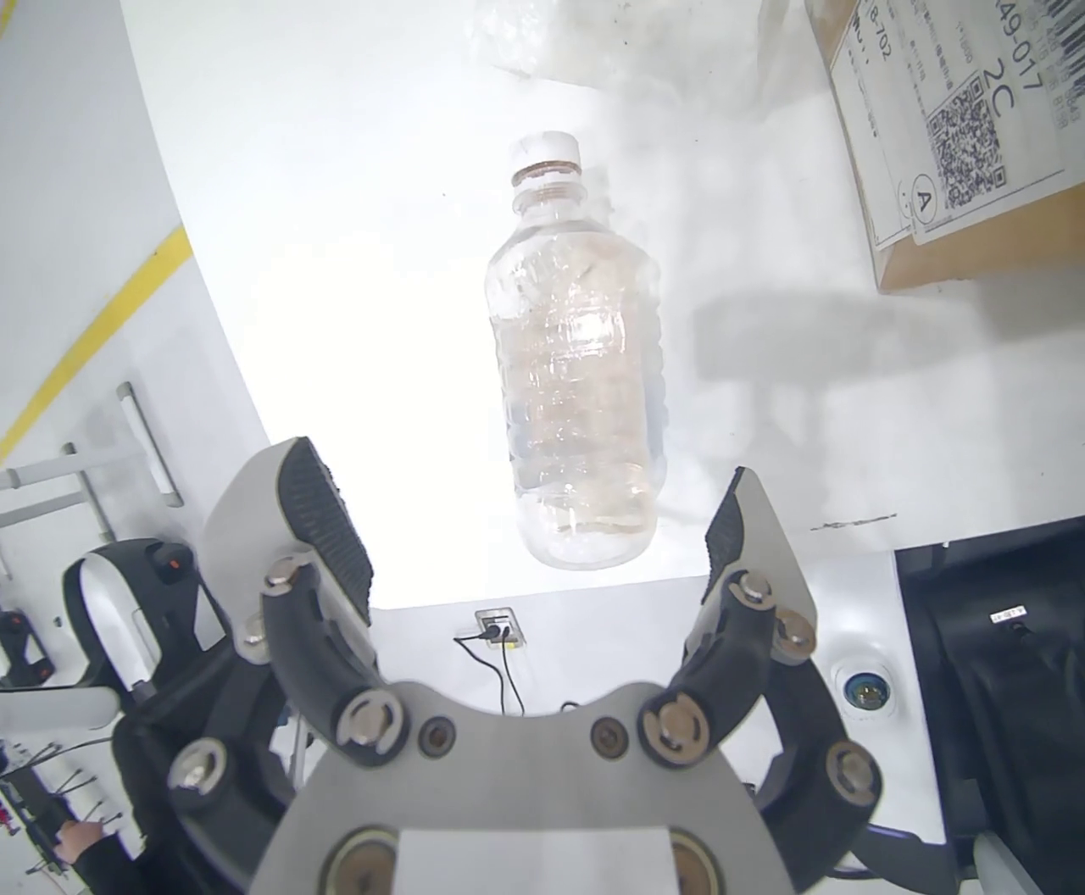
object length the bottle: 7.1 in
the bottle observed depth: 6.2 in
